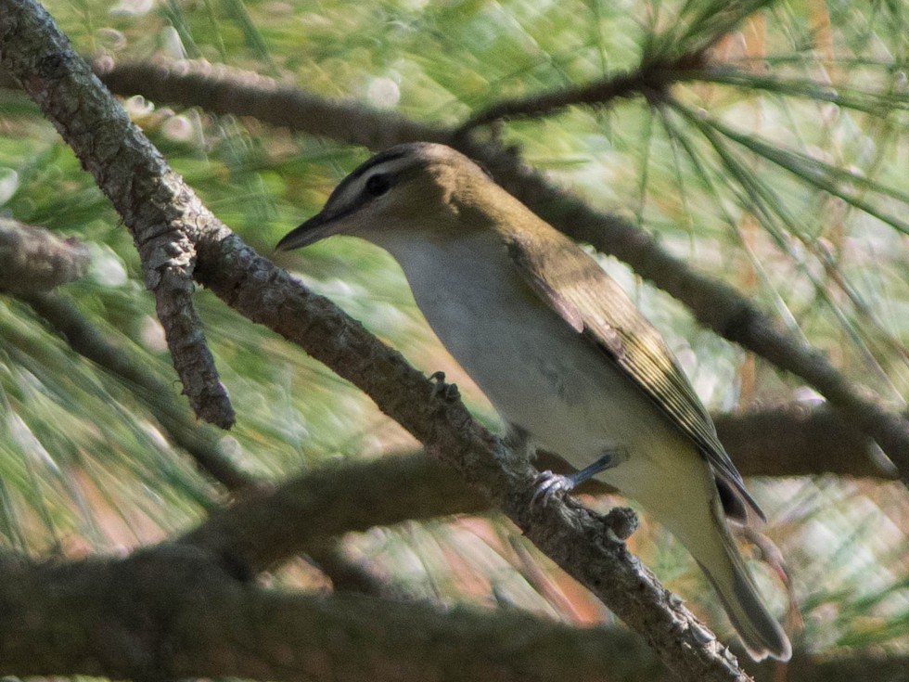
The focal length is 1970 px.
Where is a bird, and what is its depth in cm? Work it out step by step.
Location: (556, 352)
Endpoints: (374, 156), (788, 654)
Apparent size = sqrt((788 - 374)^2 + (654 - 156)^2) = 648 px
Actual size ≈ 12.4 cm
Depth = focal length * actual size / apparent size = 1970 * 12.4 / 648 = 37.7 cm
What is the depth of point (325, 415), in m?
0.406
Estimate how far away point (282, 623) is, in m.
0.332
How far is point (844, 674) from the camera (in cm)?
31.7
